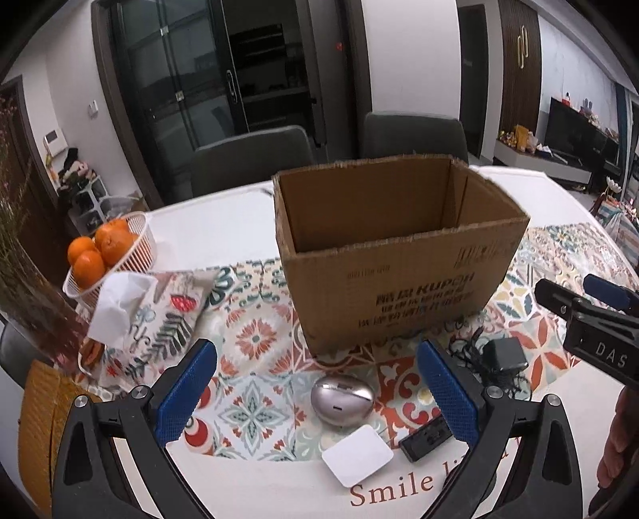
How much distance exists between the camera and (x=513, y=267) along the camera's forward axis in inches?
12.05

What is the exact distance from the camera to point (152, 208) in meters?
1.426

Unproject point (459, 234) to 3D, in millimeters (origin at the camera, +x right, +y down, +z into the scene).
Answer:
(104, -27, 157)

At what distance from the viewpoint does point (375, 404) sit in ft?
0.716

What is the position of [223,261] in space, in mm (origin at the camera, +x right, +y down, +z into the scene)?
(-157, -17, 395)

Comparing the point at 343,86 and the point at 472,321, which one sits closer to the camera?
the point at 472,321

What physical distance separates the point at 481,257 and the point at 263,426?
266 millimetres

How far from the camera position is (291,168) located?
619 mm

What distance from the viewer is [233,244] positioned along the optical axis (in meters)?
0.426

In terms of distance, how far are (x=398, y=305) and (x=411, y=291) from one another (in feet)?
0.065

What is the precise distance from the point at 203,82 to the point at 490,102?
2.758m

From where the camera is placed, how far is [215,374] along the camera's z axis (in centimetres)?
26.0

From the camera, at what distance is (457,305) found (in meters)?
0.235

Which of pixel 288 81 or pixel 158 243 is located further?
pixel 288 81

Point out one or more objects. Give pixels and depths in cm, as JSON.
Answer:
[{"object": "small black bar", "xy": [425, 436], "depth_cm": 16.5}, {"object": "silver egg-shaped case", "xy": [342, 400], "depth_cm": 20.0}, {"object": "open cardboard box", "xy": [399, 256], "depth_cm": 16.4}, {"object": "floral tissue pouch", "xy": [152, 315], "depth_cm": 25.0}]

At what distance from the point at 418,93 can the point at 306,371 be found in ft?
4.883

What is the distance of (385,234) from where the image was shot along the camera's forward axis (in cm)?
32.8

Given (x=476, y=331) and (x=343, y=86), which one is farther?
(x=343, y=86)
